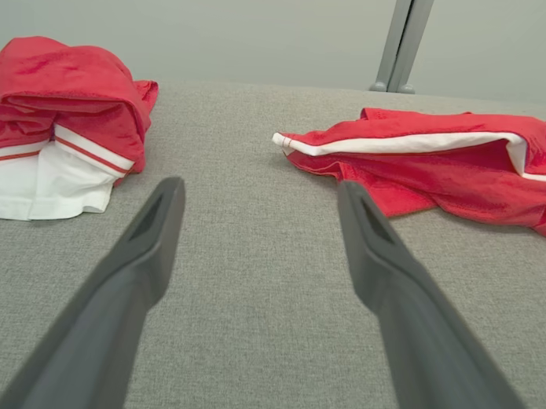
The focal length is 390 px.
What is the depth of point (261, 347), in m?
0.235
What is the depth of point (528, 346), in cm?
24.2
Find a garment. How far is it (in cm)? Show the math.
Position in the image: (510, 169)
Endpoints: (474, 220), (485, 114)
Size in pixels = sqrt((485 - 474)**2 + (220 - 114)**2) = 107 px
Actual size ~ 8.4 cm
Depth = focal length * actual size / size in pixels = 390 * 8.4 / 107 = 30.6 cm
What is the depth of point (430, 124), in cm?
31.0
